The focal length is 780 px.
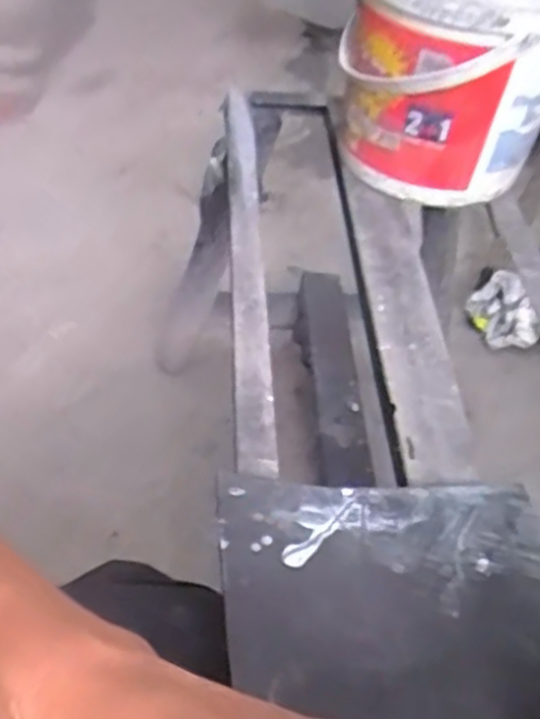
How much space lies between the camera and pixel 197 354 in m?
1.052

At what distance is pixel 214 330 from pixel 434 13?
20.78 inches

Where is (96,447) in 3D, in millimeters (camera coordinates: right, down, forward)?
(-229, 116, 1003)

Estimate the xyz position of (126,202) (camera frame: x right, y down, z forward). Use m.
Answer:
(-0.270, -0.291, 1.482)

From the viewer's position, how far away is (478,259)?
4.301 feet

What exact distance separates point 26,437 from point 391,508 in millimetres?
676

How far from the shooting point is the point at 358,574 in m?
0.429

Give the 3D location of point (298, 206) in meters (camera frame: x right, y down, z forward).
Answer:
(0.046, -0.261, 1.389)

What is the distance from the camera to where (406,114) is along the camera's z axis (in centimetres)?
67.1

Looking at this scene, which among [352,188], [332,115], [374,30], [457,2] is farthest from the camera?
[332,115]

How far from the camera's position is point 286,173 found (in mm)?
1457

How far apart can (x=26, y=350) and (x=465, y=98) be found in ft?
2.410

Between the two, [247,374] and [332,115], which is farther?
[332,115]

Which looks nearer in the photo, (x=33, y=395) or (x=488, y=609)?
(x=488, y=609)

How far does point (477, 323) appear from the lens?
3.790 feet

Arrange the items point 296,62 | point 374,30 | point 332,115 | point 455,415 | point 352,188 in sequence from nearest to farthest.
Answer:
1. point 455,415
2. point 374,30
3. point 352,188
4. point 332,115
5. point 296,62

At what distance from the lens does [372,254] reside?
67.3 centimetres

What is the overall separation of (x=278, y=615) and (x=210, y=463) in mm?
546

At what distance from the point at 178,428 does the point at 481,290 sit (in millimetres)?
495

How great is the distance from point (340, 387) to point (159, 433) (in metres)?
0.277

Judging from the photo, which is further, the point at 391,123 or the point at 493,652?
the point at 391,123

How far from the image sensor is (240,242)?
2.116 feet

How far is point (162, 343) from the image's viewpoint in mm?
1089
